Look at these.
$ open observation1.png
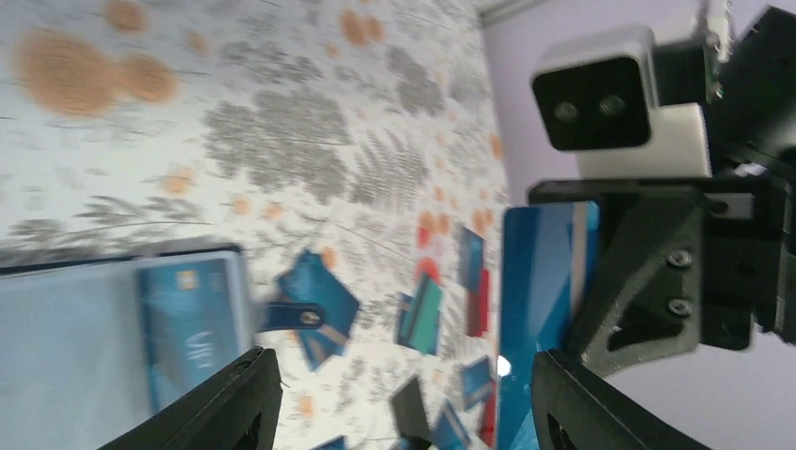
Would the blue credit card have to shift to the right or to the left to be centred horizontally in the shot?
right
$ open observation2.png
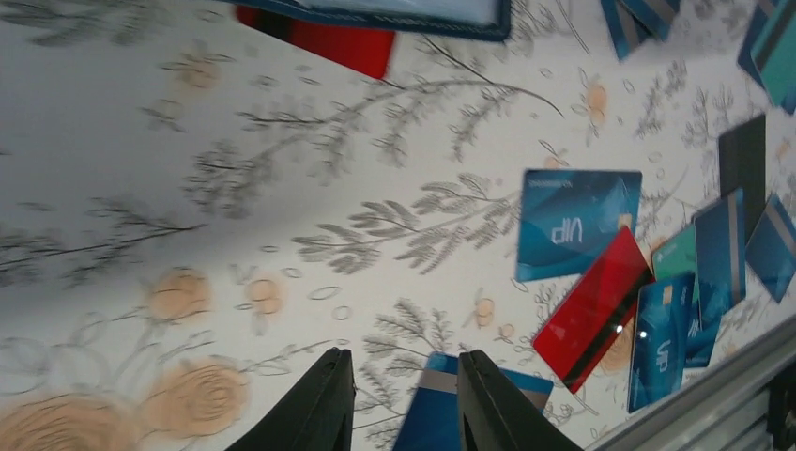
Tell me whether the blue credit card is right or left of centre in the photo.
right
